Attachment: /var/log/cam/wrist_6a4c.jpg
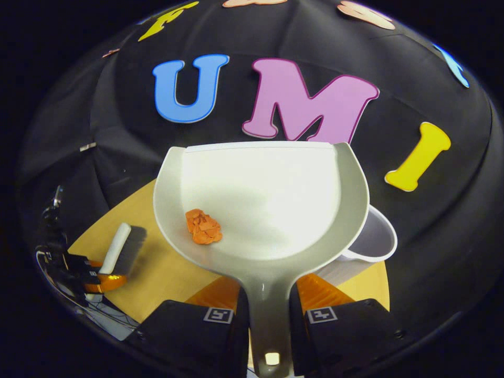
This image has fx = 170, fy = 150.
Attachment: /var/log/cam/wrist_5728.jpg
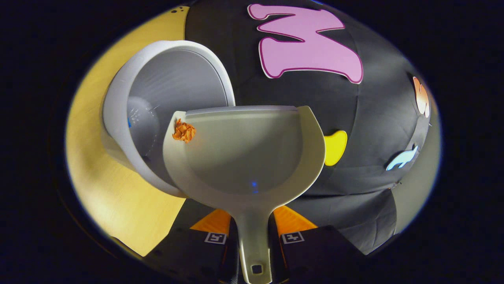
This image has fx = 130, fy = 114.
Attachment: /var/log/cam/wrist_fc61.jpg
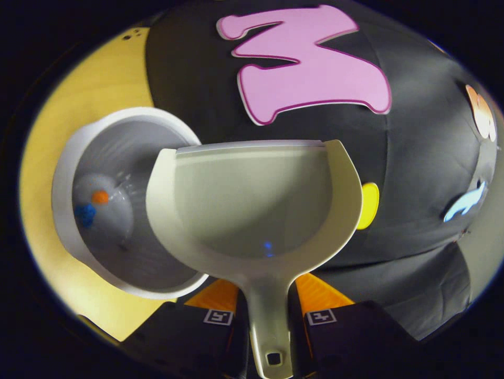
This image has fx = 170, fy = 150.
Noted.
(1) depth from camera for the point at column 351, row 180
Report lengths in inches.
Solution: 5.9 in
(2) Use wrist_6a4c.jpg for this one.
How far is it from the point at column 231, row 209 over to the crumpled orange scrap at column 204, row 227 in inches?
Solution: 1.3 in
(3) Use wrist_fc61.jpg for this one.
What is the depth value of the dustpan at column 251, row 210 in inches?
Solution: 6.6 in
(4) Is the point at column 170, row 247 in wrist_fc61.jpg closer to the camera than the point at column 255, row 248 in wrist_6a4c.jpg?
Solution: yes
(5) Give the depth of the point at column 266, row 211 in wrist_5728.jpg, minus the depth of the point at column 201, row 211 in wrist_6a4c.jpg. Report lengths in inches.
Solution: -2.2 in
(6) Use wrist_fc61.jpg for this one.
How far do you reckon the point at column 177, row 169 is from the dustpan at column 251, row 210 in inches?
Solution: 4.0 in
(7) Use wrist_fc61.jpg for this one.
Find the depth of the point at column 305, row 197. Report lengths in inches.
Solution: 6.7 in
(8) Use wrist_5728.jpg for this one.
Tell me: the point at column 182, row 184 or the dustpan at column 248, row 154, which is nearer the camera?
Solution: the point at column 182, row 184
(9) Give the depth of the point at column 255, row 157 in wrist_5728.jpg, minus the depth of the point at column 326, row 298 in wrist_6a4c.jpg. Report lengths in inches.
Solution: 3.5 in
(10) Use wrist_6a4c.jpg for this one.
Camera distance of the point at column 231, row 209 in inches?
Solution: 6.3 in
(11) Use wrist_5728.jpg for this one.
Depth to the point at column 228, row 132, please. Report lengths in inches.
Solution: 6.5 in
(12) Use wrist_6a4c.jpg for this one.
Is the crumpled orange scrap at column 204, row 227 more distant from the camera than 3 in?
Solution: yes
